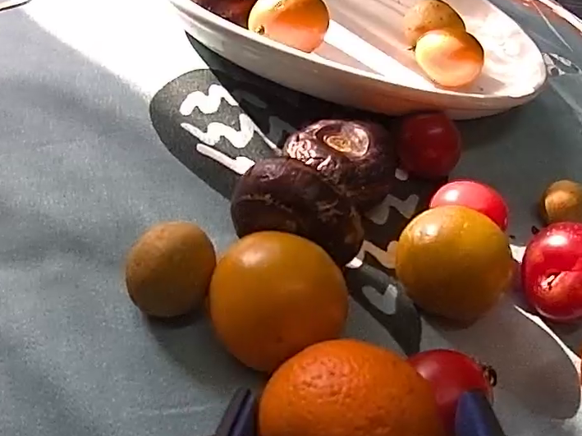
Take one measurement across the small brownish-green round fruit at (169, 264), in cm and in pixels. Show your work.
Actual span: about 2.9 cm
Opposite edges: (153, 319), (183, 221)
Span in the image = sqrt((183 - 153)^2 + (319 - 221)^2) = 102 px
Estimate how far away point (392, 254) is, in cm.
19.0
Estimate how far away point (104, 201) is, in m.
0.160
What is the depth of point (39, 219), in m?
0.146
